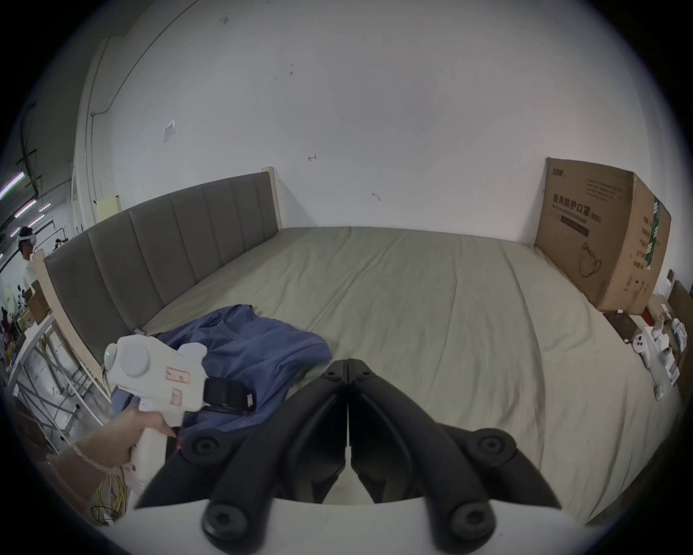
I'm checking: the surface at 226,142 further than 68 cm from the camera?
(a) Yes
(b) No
(a) Yes
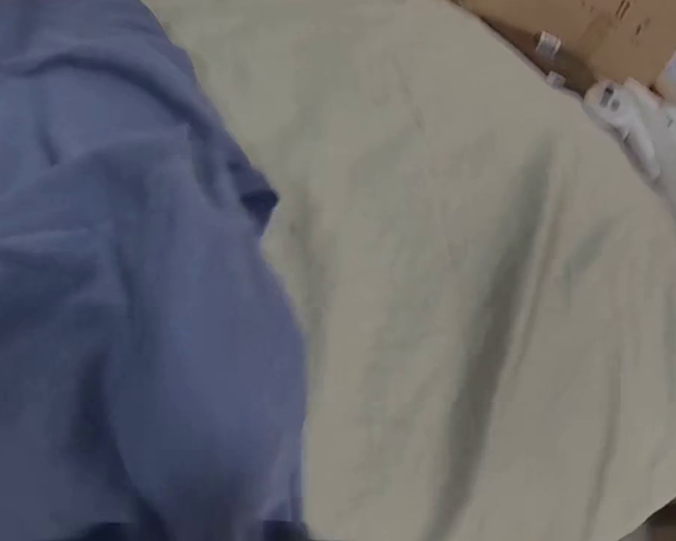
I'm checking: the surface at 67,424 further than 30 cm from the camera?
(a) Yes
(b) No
(b) No
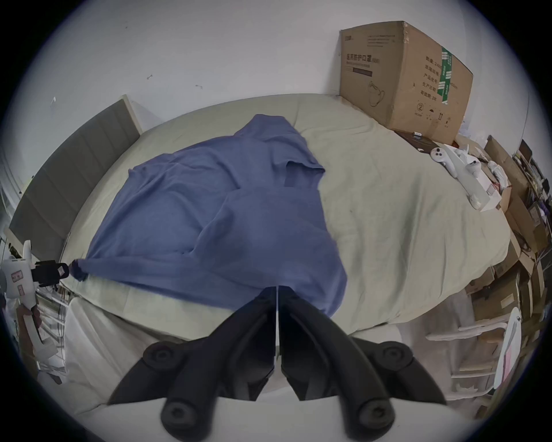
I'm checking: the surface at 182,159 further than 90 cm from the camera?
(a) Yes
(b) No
(b) No
